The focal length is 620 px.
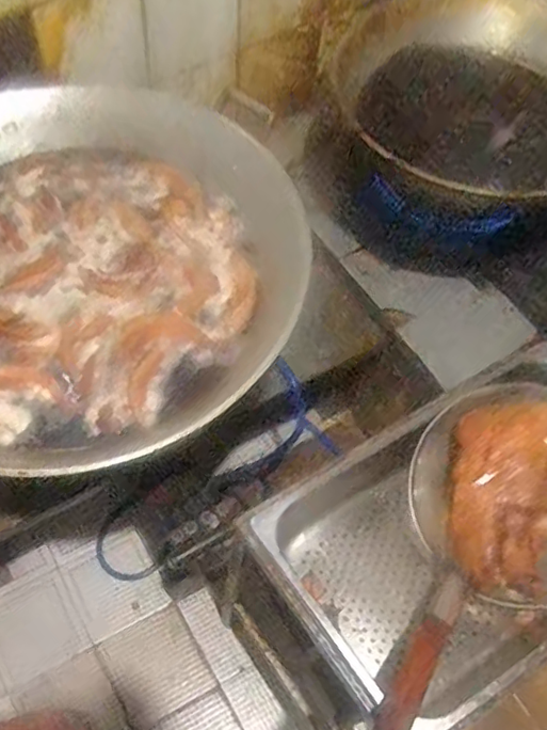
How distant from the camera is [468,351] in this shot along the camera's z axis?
1424 millimetres

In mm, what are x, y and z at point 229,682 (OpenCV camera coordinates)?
(-92, 688, 1257)

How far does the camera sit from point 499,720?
4.100 ft

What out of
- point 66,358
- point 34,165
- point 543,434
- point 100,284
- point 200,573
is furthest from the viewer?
point 200,573

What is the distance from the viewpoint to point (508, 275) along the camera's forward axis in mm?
1388

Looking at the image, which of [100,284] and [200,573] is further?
[200,573]

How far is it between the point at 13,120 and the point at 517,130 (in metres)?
0.984

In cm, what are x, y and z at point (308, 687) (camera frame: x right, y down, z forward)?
(6.7, 59.0, 107.4)

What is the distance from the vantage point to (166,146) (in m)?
1.235

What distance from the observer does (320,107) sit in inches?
60.84

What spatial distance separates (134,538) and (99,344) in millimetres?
629

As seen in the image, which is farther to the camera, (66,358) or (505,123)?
(505,123)

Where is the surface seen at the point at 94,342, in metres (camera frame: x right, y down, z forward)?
(-0.290, -0.035, 0.992)

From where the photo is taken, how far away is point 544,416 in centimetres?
88.0

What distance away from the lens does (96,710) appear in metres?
1.216

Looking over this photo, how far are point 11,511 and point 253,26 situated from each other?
3.713 feet

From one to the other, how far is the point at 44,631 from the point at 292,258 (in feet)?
3.214

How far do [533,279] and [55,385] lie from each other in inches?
38.17

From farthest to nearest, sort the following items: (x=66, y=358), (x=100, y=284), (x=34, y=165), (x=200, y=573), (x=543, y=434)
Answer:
(x=200, y=573) → (x=34, y=165) → (x=100, y=284) → (x=66, y=358) → (x=543, y=434)

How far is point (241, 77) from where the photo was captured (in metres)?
1.552

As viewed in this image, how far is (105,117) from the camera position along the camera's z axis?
1.243 metres

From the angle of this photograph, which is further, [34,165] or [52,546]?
[52,546]

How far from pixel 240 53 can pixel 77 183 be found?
52.1cm
